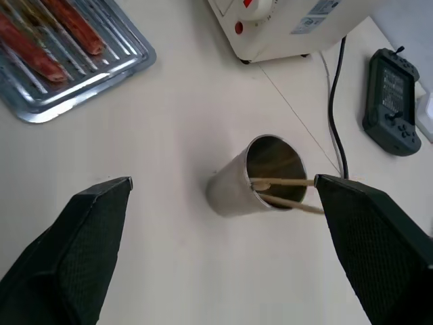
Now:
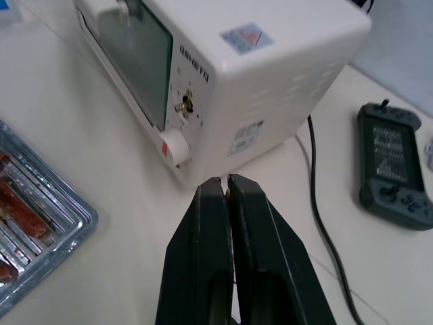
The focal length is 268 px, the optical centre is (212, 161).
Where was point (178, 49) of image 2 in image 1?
out of view
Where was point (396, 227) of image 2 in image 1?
[383, 151]
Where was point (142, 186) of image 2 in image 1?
[192, 47]
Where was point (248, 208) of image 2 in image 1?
on the gripper
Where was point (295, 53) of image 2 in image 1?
out of view
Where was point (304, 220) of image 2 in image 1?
[321, 123]
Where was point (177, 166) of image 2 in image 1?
[245, 27]
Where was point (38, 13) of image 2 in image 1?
out of view
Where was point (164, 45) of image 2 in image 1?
out of view
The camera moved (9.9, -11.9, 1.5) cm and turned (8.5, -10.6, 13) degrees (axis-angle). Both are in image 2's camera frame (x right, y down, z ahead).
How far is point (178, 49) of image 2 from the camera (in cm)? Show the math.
Same point in image 1: out of view, so can't triangulate
Estimated depth ≈ 19.7 cm
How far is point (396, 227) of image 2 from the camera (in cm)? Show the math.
Same point in image 1: (383, 151)
Lens distortion: small
With the camera's turn undone = (383, 151) rotated by (-8.5, 10.6, -13) degrees = (458, 142)
Shift in y = 142 - 227 = -85 px
Pixels from centre = 142 - 161 = -19 px
Depth = (focal length * move down - pixels from centre * move ahead) / shift = (268 * (-11.9) - (-19) * 1.5) / (-85) = (-3189.2 - (-28.5)) / (-85) = -3160.7 / (-85) = 37.2 cm
